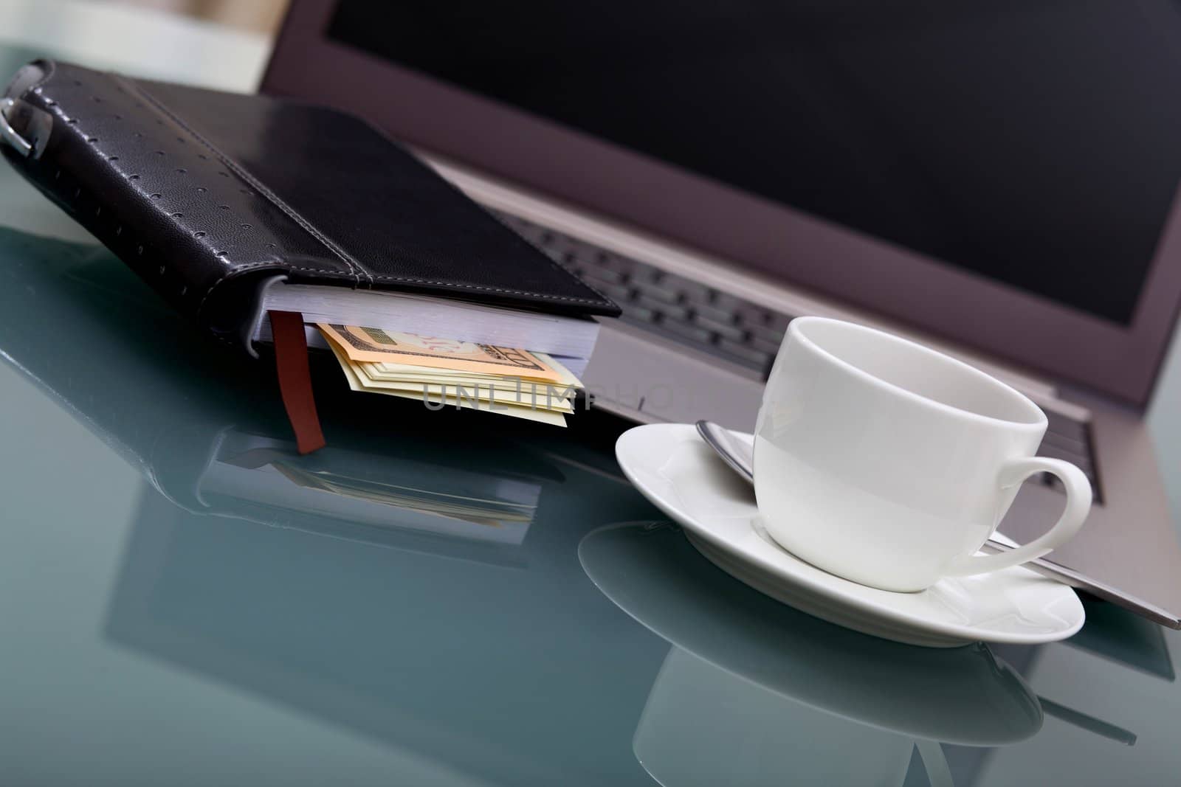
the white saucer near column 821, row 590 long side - 14.2 centimetres
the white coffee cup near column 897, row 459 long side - 9.7 centimetres
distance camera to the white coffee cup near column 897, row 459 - 46.1 centimetres
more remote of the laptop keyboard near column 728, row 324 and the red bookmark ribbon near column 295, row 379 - the laptop keyboard
